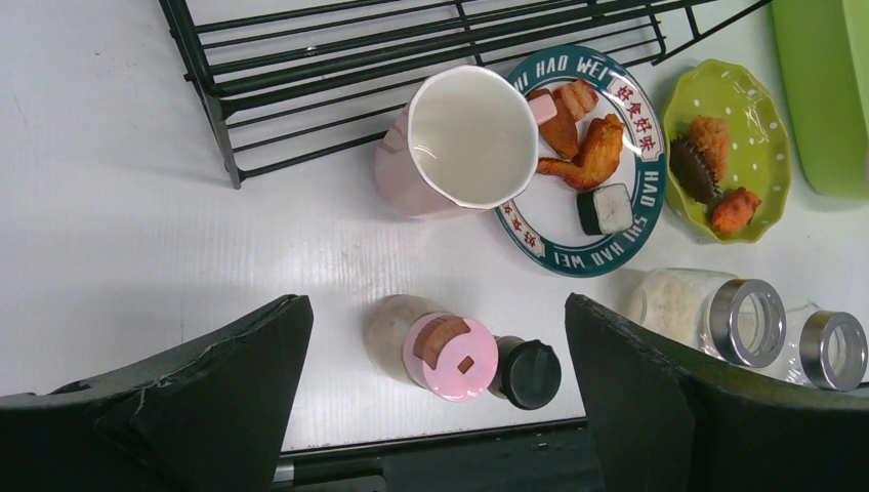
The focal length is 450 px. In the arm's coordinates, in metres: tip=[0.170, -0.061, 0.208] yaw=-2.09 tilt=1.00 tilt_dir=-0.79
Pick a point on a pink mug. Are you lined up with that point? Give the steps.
Pink mug: at (457, 151)
Going straight down, the gripper lands at: (338, 292)
Gap right in the picture ≈ 0.075 m
Gap up in the picture ≈ 0.101 m
Picture right, in the arm's axes = (cos(yaw), sin(yaw)) = (cos(-2.09), sin(-2.09)) = (-0.496, -0.868)
Picture up, in the arm's axes = (-sin(yaw), cos(yaw)) = (0.868, -0.496)
Move = gap right * picture right + gap up * picture up = 0.075 * (-0.496, -0.868) + 0.101 * (0.868, -0.496) = (0.050, -0.115) m
Goal = tip + move = (0.170, -0.061) + (0.050, -0.115) = (0.220, -0.176) m
Distance to move = sqrt(0.050^2 + (-0.115)^2) = 0.125 m
Lined up (within 0.02 m)? 0.125 >= 0.02, so no
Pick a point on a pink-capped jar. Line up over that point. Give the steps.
Pink-capped jar: at (432, 347)
Going straight down, the gripper lands at: (338, 292)
Gap right in the picture ≈ 0.033 m
Gap up in the picture ≈ -0.028 m
Picture right, in the arm's axes = (cos(yaw), sin(yaw)) = (cos(-2.09), sin(-2.09)) = (-0.496, -0.868)
Picture up, in the arm's axes = (-sin(yaw), cos(yaw)) = (0.868, -0.496)
Move = gap right * picture right + gap up * picture up = 0.033 * (-0.496, -0.868) + (-0.028) * (0.868, -0.496) = (-0.041, -0.015) m
Goal = tip + move = (0.170, -0.061) + (-0.041, -0.015) = (0.129, -0.076) m
Distance to move = sqrt((-0.041)^2 + (-0.015)^2) = 0.044 m
Lined up to begin with (within 0.02 m)? 0.044 >= 0.02, so no
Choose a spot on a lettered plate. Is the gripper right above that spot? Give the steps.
Lettered plate: at (538, 215)
Going straight down, the gripper lands at: (338, 292)
Gap right in the picture ≈ 0.170 m
Gap up in the picture ≈ 0.066 m
Picture right, in the arm's axes = (cos(yaw), sin(yaw)) = (cos(-2.09), sin(-2.09)) = (-0.496, -0.868)
Picture up, in the arm's axes = (-sin(yaw), cos(yaw)) = (0.868, -0.496)
Move = gap right * picture right + gap up * picture up = 0.170 * (-0.496, -0.868) + 0.066 * (0.868, -0.496) = (-0.027, -0.180) m
Goal = tip + move = (0.170, -0.061) + (-0.027, -0.180) = (0.143, -0.241) m
Distance to move = sqrt((-0.027)^2 + (-0.180)^2) = 0.182 m
Lined up (within 0.02 m)? 0.182 >= 0.02, so no
